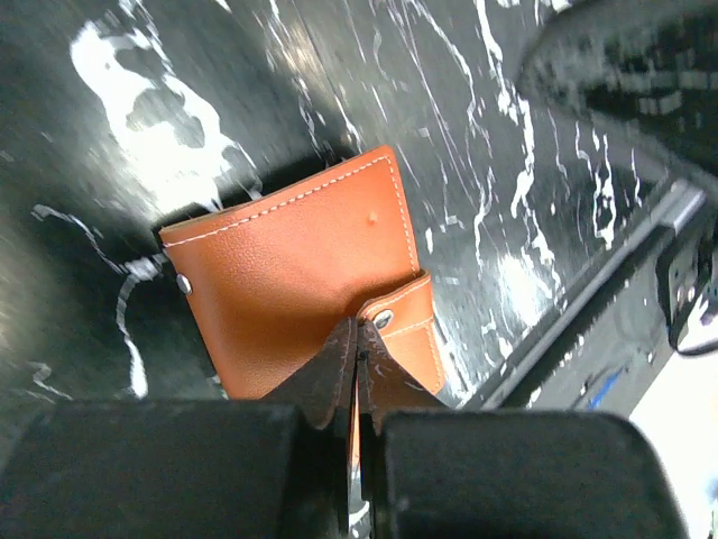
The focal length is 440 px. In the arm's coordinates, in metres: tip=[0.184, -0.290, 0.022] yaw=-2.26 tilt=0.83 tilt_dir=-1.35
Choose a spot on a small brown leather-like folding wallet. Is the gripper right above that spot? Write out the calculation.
Small brown leather-like folding wallet: pixel (318, 253)
Where the gripper would land: (329, 316)
Offset right in the image ≈ -0.012 m
Offset up in the image ≈ 0.027 m
Image right, in the arm's axes = (cos(yaw), sin(yaw)) = (cos(-2.26), sin(-2.26)) = (-0.636, -0.772)
Image up, in the arm's axes = (-sin(yaw), cos(yaw)) = (0.772, -0.636)
Move = offset right × image right + offset up × image up = -0.012 × (-0.636, -0.772) + 0.027 × (0.772, -0.636) = (0.028, -0.008) m
Target = tip + move = (0.184, -0.290) + (0.028, -0.008) = (0.212, -0.298) m
Length of the move = √(0.028² + (-0.008)²) = 0.029 m
Lined up (within 0.02 m)? 0.029 ≥ 0.02, so no
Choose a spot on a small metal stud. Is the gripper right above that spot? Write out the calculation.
Small metal stud: pixel (183, 281)
Where the gripper would land: (329, 316)
Offset right in the image ≈ -0.052 m
Offset up in the image ≈ 0.023 m
Image right, in the arm's axes = (cos(yaw), sin(yaw)) = (cos(-2.26), sin(-2.26)) = (-0.636, -0.772)
Image up, in the arm's axes = (-sin(yaw), cos(yaw)) = (0.772, -0.636)
Move = offset right × image right + offset up × image up = -0.052 × (-0.636, -0.772) + 0.023 × (0.772, -0.636) = (0.051, 0.026) m
Target = tip + move = (0.184, -0.290) + (0.051, 0.026) = (0.235, -0.264) m
Length of the move = √(0.051² + 0.026²) = 0.057 m
Lined up (within 0.02 m)? 0.057 ≥ 0.02, so no
